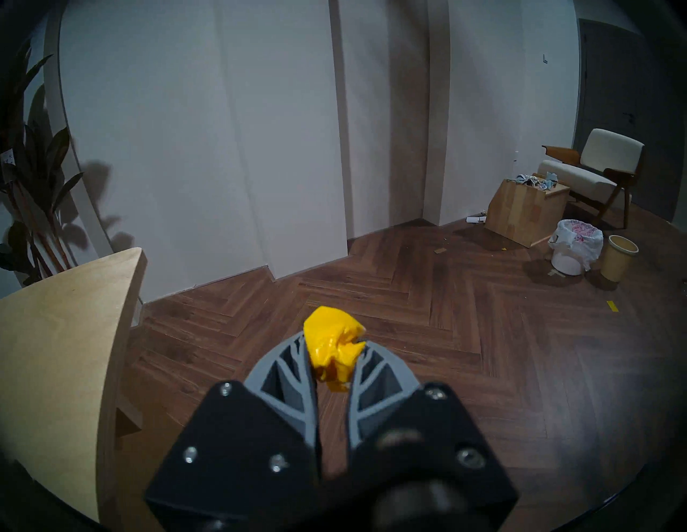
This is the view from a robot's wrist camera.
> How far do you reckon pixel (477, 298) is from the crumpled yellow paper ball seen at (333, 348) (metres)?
1.35 m
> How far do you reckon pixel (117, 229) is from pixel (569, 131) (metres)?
4.59 m
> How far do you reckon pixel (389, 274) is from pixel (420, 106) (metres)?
1.17 m
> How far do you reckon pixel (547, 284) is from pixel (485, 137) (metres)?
1.18 m
